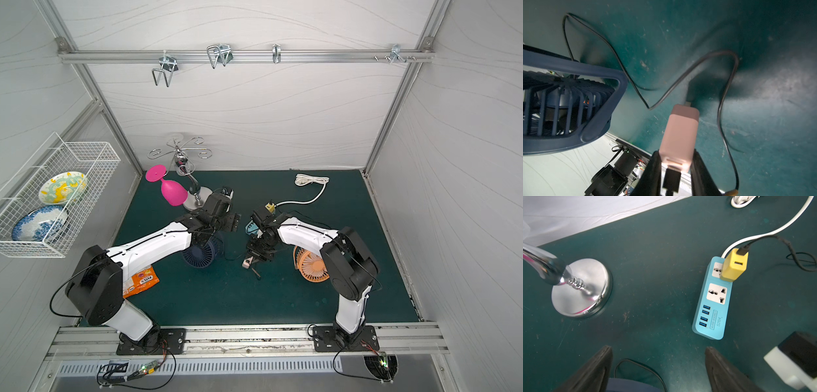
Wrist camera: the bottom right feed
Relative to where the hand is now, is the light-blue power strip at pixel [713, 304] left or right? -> right
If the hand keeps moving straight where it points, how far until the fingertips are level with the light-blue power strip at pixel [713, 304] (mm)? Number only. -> 114
